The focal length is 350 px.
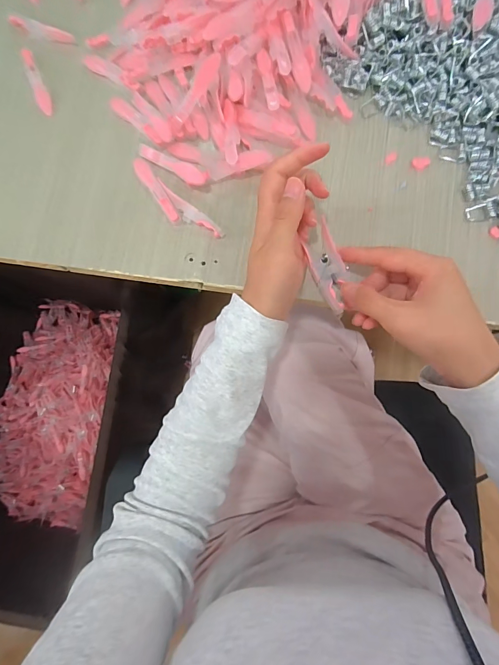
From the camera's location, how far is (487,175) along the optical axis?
30.2 cm

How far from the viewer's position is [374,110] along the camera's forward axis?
32.6 cm

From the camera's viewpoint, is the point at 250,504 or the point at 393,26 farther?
the point at 250,504

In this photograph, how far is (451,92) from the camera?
30.8cm

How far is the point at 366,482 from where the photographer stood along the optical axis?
0.379m

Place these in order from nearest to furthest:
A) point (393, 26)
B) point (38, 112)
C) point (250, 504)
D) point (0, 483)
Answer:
point (393, 26), point (38, 112), point (250, 504), point (0, 483)

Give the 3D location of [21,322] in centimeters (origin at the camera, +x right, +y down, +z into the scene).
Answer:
(-62.4, -2.6, 96.0)

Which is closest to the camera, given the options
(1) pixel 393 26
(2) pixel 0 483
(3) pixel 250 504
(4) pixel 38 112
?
(1) pixel 393 26

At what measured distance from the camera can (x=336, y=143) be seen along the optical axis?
324 mm

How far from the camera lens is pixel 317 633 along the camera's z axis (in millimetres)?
195

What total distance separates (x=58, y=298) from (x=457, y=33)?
106.3cm

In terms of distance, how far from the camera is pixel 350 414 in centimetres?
36.9

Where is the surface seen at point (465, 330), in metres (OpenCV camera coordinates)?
(0.139, -0.001, 0.225)

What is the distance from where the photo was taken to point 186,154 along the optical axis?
0.329m

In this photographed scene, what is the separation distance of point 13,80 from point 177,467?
410 mm

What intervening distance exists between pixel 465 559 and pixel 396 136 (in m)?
0.459

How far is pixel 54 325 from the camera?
1.028 metres

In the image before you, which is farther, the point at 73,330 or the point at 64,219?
the point at 73,330

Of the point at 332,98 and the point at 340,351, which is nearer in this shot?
the point at 332,98

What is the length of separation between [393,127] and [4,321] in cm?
98.2

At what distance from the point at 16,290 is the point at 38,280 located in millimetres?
71

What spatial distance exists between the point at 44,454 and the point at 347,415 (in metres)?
0.808

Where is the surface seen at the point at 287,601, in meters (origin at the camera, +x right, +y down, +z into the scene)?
(0.024, 0.165, 0.216)
